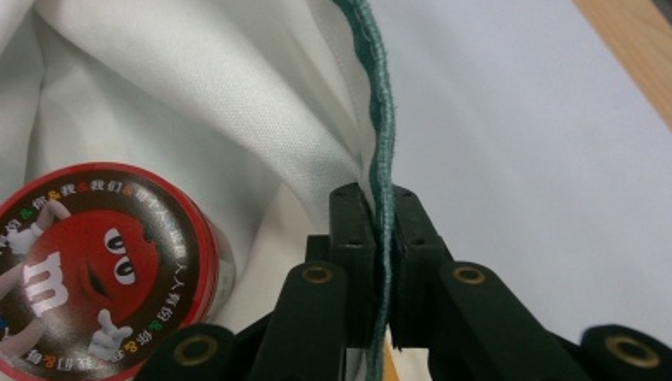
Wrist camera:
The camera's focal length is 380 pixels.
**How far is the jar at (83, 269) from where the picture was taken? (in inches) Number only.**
4.0

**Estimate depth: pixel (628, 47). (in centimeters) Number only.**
27.8

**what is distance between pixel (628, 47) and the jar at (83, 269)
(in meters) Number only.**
0.361

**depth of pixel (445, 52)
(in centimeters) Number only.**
22.9

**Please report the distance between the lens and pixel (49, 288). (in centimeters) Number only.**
9.9

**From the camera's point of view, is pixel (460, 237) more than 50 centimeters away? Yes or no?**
no

